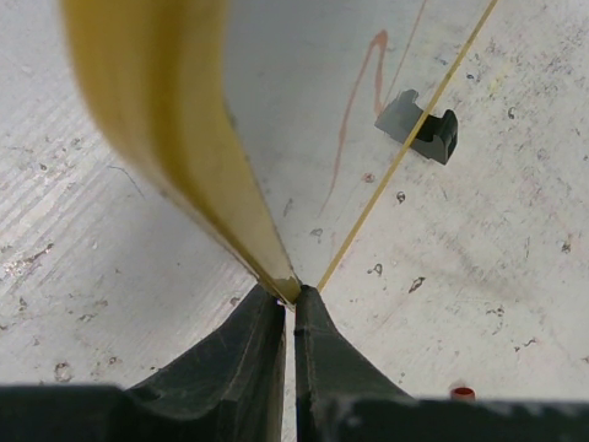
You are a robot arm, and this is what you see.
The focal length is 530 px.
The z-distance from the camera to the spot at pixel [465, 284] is 27cm.
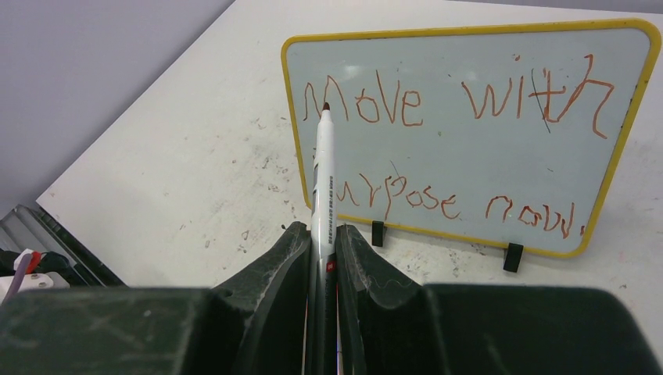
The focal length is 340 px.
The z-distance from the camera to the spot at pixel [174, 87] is 73cm.
